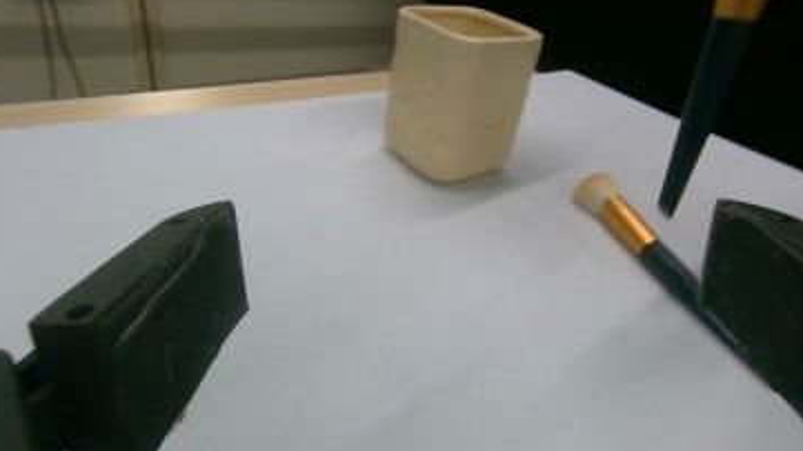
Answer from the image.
I need the width of the cup. Measure in millimetres. Format: JSON Answer: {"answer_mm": 97}
Work out how far the cup is from the camera's viewpoint. Measure in millimetres. Format: JSON Answer: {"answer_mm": 307}
